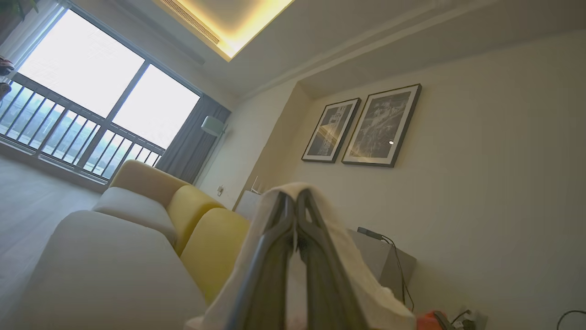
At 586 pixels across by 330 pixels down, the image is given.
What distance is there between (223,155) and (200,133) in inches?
36.04

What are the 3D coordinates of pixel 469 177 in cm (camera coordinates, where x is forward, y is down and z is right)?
(105.6, 1.1, 84.8)

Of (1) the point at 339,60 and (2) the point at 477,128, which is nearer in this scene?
(2) the point at 477,128

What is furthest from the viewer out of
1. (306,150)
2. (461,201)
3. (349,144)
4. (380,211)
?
(306,150)

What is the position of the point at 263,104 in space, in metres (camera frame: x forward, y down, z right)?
(2.868, -0.899, -0.380)

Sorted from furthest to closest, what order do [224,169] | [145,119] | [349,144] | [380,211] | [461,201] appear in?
[145,119], [224,169], [349,144], [380,211], [461,201]

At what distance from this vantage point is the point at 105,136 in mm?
3101

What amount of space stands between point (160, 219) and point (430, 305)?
191.3cm

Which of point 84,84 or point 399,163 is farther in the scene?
point 84,84

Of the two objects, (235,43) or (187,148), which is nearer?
(235,43)

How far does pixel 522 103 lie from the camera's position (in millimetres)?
1028

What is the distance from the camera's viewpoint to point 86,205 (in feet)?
7.57

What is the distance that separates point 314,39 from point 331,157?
119.7 centimetres

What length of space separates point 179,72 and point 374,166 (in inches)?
129.36

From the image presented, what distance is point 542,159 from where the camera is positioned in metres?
0.88

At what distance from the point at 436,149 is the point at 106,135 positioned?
12.994ft

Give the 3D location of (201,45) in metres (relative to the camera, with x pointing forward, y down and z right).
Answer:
(2.946, -1.728, -1.222)

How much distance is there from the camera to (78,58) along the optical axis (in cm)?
285.1

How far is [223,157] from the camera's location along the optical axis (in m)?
3.02

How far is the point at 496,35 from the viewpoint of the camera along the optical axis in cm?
118.7

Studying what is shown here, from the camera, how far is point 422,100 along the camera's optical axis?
147.7 centimetres

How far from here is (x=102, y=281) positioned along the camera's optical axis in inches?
27.94

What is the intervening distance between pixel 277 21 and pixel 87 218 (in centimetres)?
216.2
